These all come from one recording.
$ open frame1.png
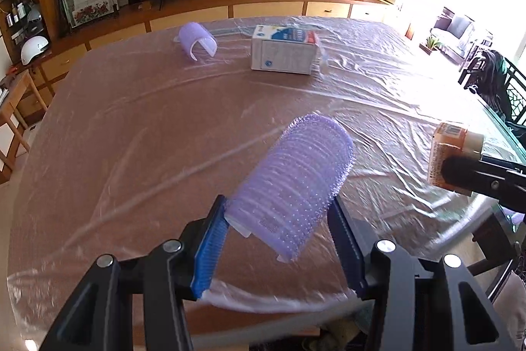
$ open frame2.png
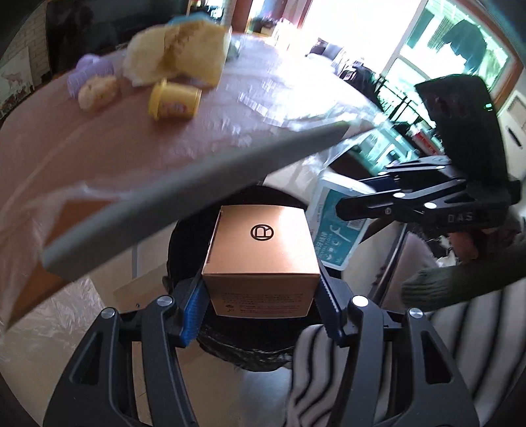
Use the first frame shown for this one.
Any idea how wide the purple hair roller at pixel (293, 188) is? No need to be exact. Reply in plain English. The purple hair roller at pixel (293, 188) has a width of 40 mm.
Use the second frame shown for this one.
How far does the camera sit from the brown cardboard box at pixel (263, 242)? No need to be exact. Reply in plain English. The image puts the brown cardboard box at pixel (263, 242) at a depth of 107 mm.
